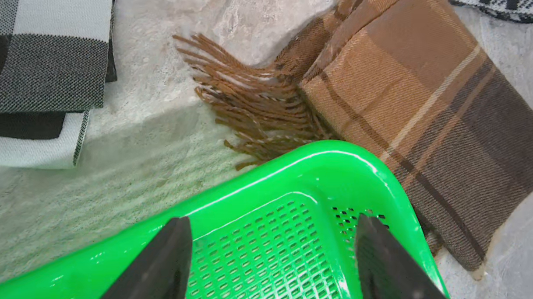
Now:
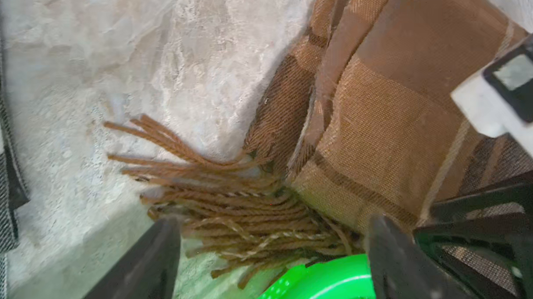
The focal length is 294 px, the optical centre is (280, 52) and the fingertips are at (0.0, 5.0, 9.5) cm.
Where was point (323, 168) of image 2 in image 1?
[327, 83]
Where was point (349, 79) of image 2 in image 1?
[356, 42]
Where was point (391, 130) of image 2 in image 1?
[379, 82]
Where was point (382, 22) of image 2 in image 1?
[388, 15]
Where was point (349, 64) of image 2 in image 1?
[358, 32]
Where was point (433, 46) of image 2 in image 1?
[419, 41]
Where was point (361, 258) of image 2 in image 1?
[339, 143]
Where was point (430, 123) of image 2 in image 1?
[408, 87]
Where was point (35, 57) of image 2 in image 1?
out of view
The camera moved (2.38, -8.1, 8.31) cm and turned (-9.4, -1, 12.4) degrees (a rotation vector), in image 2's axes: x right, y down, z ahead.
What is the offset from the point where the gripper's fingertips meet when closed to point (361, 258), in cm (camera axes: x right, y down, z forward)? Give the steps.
Match in image 1: (339, 143)
Lens distortion: small
Without the rotation = (339, 143) rotated by (9.4, 1, -12.4) degrees = (355, 78)
Parallax in y = 78 - 258 = -180 px
Pixels from centre = 78 - 52 = 26 px
Depth = (focal length * move down - pixels from centre * move ahead) / parallax = (294 * (-8.1) - 26 * 8.31) / (-180) = (-2381.4 - 216.06) / (-180) = -2597.46 / (-180) = 14.4 cm
Right of the camera ~ 4.0 cm
Down from the camera ~ 9.5 cm
Offset = (right, down, depth) - fingertips = (4.0, 9.5, 14.4) - (0.0, 5.0, 9.5) = (4.0, 4.5, 4.9) cm
Between the fingers? no
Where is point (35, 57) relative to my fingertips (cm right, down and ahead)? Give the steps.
Match in image 1: out of view, so can't triangulate
Depth ~ 21.6 cm
Right of the camera = (x - centre x) * depth / focal length = (35 - 280) * 21.6 / 294 = -18.0 cm
Down from the camera = (y - centre y) * depth / focal length = (57 - 52) * 21.6 / 294 = 0.4 cm
Offset = (right, down, depth) - fingertips = (-18.0, 0.4, 21.6) - (0.0, 5.0, 9.5) = (-18.0, -4.6, 12.1) cm
Between the fingers? no
